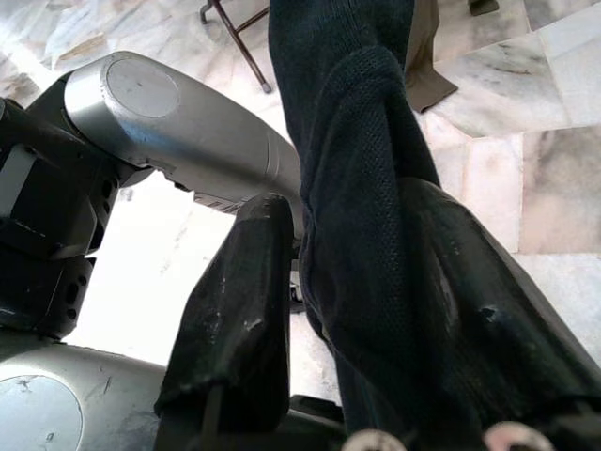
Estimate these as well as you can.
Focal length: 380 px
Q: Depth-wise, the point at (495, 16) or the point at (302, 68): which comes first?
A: the point at (302, 68)
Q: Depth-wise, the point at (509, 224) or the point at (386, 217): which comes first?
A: the point at (386, 217)
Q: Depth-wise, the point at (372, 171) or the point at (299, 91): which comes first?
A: the point at (372, 171)
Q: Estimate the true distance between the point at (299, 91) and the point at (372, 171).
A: 1.7 in
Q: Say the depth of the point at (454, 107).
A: 37.1 in
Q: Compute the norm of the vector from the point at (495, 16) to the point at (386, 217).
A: 47.6 in
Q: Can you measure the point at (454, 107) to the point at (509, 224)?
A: 13.1 in
